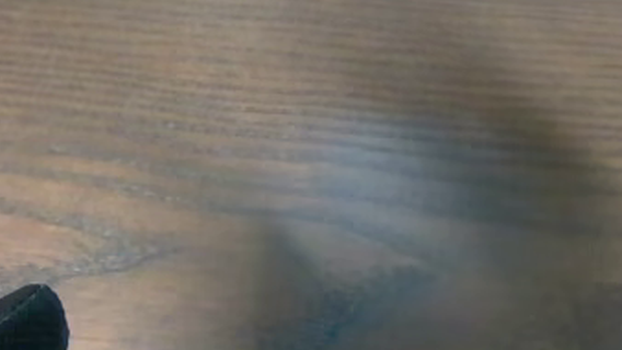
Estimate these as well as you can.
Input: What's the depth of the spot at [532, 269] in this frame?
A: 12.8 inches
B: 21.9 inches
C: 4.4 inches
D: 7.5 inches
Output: D
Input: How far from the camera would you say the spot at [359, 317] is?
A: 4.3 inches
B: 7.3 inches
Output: B
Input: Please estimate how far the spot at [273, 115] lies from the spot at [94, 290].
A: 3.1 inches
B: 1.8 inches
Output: A
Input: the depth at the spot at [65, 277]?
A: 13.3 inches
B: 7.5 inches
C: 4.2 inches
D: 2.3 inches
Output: B
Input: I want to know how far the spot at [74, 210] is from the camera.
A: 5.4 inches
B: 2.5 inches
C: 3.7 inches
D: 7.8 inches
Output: D
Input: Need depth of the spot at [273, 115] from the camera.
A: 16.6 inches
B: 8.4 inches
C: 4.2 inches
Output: B
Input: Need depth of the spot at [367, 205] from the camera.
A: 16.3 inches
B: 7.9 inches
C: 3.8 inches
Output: B
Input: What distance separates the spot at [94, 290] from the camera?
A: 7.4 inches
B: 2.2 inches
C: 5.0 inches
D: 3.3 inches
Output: A
